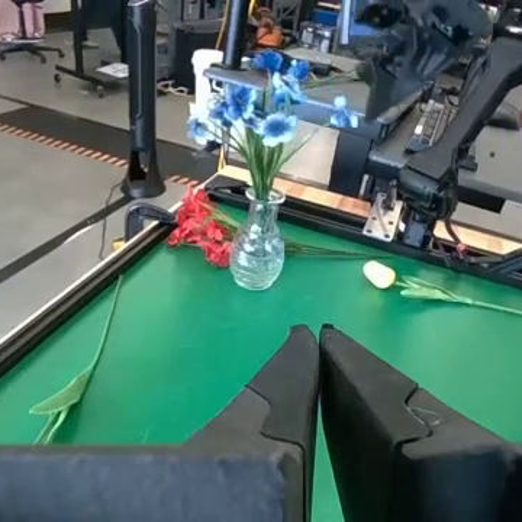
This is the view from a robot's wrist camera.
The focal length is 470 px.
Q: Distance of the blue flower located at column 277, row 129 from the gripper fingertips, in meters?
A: It measures 0.383m.
